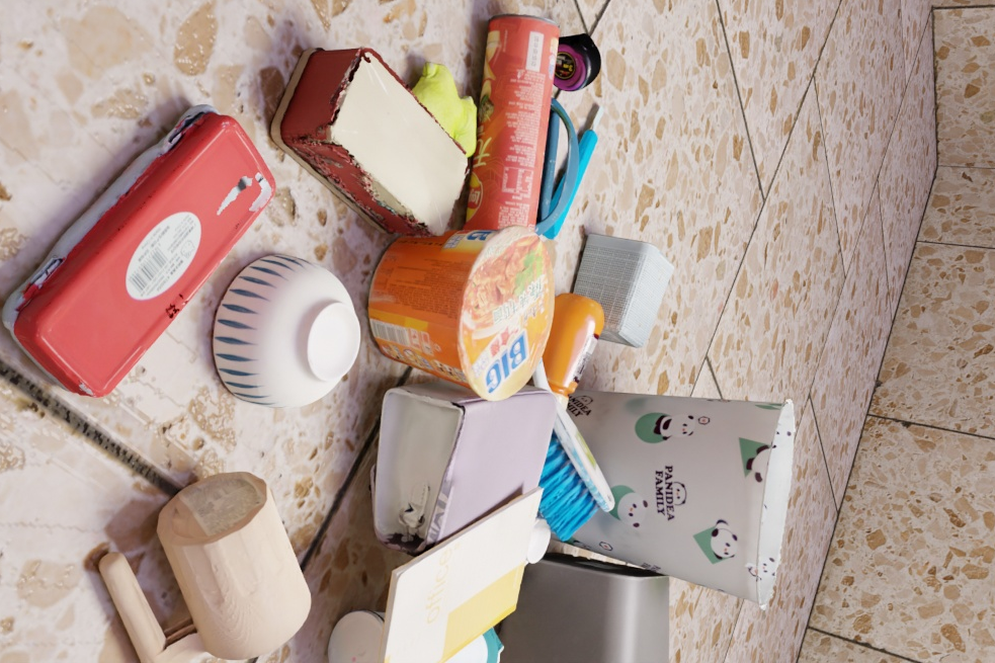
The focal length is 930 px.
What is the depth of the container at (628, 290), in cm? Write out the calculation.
Opposite edges: (634, 239), (606, 340)
True size ≈ 12.6 cm
Size in pixels = √((634 - 606)² + (340 - 239)²) = 105 px
Distance from the camera = focal length · true size / size in pixels = 930 · 12.6 / 105 = 111.6 cm
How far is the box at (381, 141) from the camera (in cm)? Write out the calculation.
Opposite edges: (292, 72), (455, 208)
True size ≈ 16.7 cm
Size in pixels = √((455 - 292)² + (208 - 72)²) = 212 px
Distance from the camera = focal length · true size / size in pixels = 930 · 16.7 / 212 = 73.3 cm
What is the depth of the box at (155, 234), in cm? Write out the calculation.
Opposite edges: (244, 130), (39, 366)
True size ≈ 19.9 cm
Size in pixels = √((244 - 39)² + (366 - 130)²) = 313 px
Distance from the camera = focal length · true size / size in pixels = 930 · 19.9 / 313 = 59.1 cm
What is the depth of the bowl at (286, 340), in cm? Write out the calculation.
Opposite edges: (283, 254), (283, 407)
True size ≈ 11.4 cm
Size in pixels = 407 - 254 = 153 px
Distance from the camera = focal length · true size / size in pixels = 930 · 11.4 / 153 = 69.3 cm
